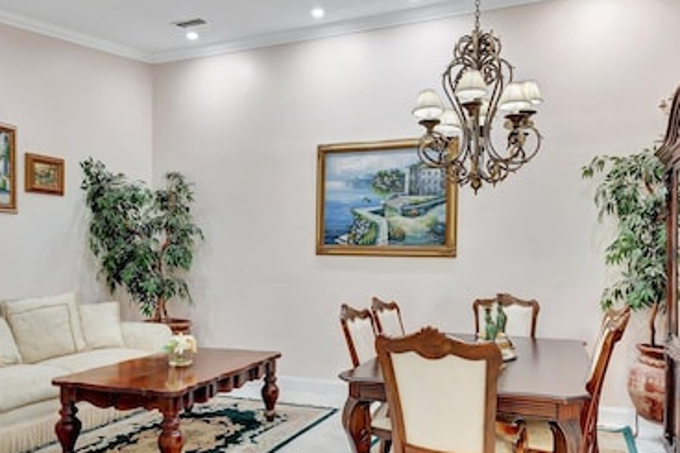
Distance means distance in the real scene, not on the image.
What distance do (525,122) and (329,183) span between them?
8.37ft

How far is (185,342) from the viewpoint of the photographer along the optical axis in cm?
404

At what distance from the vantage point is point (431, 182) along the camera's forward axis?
5.11m

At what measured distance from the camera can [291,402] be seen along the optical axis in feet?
16.8

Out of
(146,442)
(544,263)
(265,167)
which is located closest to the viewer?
(146,442)

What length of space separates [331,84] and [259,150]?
0.97 metres

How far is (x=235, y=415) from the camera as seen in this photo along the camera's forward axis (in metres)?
4.66

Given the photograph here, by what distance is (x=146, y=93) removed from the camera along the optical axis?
6.42 m

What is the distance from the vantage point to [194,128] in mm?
6206

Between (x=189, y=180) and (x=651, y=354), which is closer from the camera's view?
(x=651, y=354)

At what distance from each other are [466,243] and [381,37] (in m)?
2.01

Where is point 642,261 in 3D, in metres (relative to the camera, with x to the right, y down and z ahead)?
(2.14, 0.25, 4.12)

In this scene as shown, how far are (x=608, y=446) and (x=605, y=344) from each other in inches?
66.8

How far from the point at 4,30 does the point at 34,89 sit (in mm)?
504

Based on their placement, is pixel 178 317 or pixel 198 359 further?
pixel 178 317

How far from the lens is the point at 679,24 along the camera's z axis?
14.6ft

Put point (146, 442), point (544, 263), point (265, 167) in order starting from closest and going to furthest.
point (146, 442) → point (544, 263) → point (265, 167)

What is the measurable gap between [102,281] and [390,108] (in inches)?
130

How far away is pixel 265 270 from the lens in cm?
577

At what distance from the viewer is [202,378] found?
12.0ft

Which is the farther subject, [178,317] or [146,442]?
[178,317]

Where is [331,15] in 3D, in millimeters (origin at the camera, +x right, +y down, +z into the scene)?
(-71, -1846, 5332)

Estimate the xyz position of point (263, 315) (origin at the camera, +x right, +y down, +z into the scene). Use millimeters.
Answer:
(-755, 884, 5748)
